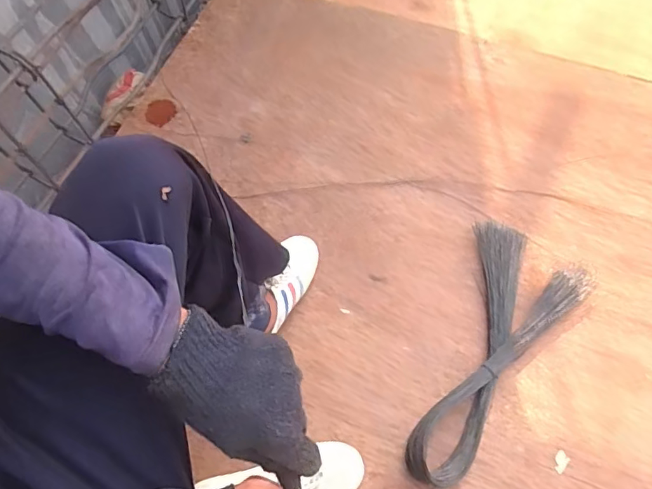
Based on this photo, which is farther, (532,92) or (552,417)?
(532,92)

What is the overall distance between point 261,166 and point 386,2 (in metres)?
0.560

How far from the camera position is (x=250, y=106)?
41.56 inches

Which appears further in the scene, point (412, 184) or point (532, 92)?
point (532, 92)

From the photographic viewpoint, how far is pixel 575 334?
31.71 inches

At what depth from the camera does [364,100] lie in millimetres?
1029

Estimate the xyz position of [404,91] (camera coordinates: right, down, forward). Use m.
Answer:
(0.161, -0.315, 1.021)

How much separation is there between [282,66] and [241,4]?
10.33 inches

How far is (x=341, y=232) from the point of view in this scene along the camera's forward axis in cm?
88.7

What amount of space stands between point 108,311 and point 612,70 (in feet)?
3.597

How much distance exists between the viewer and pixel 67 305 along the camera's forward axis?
33.2cm

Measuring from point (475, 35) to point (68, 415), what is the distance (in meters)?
1.069

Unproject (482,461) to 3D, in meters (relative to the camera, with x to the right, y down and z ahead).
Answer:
(0.226, 0.314, 0.728)

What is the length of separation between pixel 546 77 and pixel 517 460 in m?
0.739

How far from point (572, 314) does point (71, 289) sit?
2.470 ft

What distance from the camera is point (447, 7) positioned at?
3.787ft

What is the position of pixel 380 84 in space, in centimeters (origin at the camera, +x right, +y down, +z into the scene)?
(11.4, -33.5, 104.1)

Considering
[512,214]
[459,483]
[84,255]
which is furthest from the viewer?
[512,214]

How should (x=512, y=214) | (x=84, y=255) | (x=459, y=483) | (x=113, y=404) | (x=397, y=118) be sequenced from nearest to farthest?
(x=84, y=255) → (x=113, y=404) → (x=459, y=483) → (x=512, y=214) → (x=397, y=118)

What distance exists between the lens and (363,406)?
773mm

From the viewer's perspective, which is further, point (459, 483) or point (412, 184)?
point (412, 184)

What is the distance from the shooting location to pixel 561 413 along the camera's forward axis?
2.482ft

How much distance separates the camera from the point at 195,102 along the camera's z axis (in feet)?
3.478
